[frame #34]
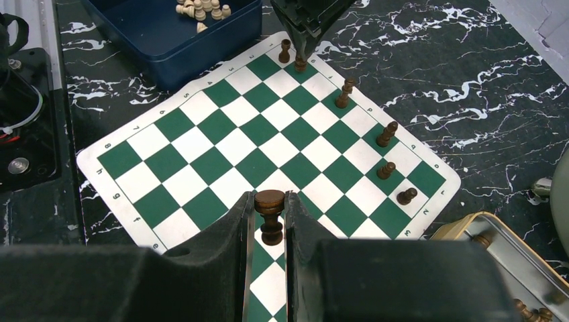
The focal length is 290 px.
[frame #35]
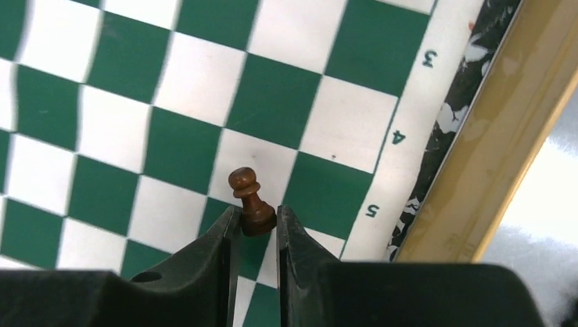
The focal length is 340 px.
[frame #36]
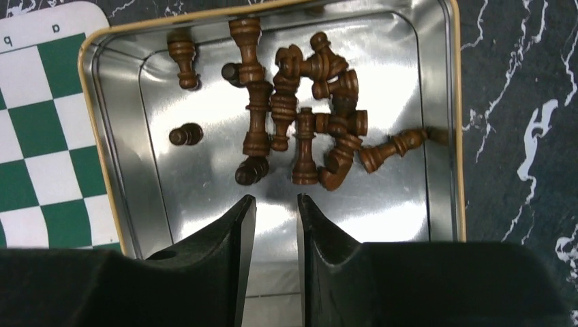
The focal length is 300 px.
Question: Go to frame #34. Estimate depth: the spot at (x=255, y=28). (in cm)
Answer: 41.8

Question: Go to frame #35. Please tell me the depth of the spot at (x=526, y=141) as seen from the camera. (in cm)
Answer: 10.8

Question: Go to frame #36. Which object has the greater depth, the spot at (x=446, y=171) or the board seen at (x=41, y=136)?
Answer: board seen at (x=41, y=136)

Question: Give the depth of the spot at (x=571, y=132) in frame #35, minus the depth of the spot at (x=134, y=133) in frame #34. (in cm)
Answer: -19.8

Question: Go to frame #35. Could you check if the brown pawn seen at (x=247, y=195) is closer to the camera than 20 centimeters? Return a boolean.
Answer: true

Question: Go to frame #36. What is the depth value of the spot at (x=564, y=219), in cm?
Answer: 19.5

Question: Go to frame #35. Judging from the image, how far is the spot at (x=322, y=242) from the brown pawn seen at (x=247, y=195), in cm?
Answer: 5.4

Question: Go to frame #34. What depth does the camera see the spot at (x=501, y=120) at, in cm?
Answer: 41.1

